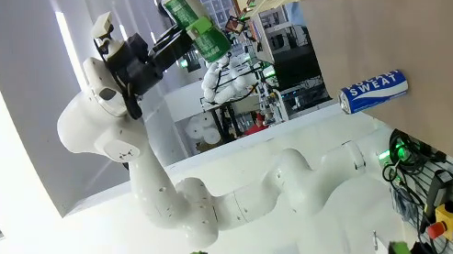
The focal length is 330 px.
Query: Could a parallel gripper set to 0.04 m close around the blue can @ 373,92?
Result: No.
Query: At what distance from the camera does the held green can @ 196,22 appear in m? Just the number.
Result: 0.486
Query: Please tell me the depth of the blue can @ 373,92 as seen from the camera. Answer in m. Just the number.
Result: 0.599
